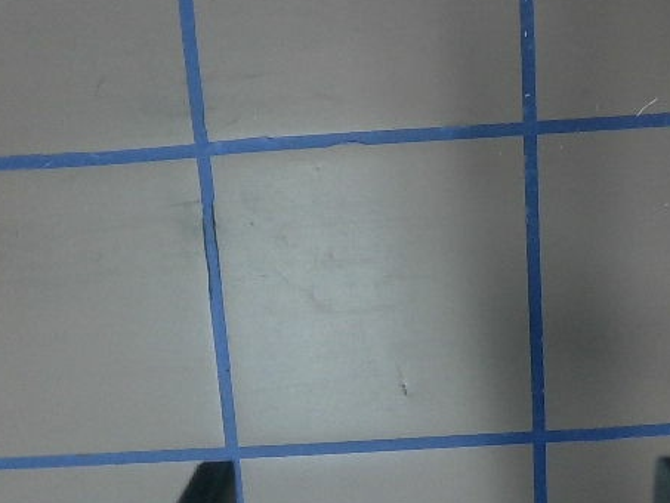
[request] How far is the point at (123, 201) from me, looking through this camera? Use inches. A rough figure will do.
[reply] Depth: 21 in.
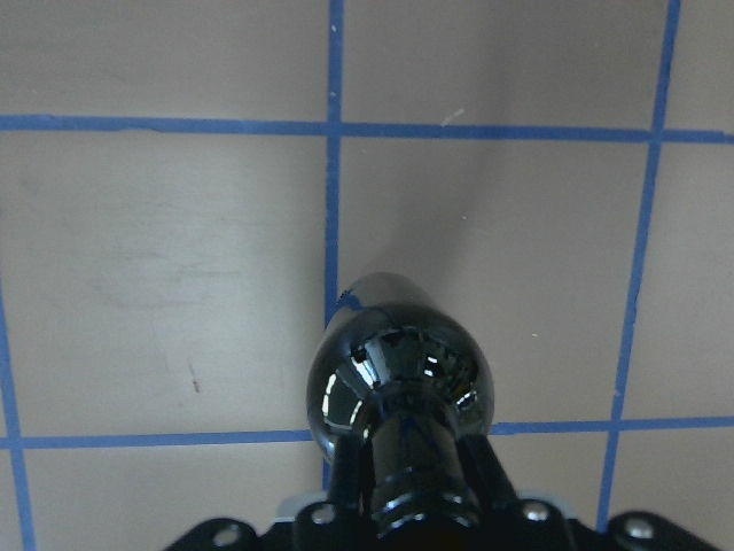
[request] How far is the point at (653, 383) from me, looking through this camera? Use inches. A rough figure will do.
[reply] Depth: 18 in.
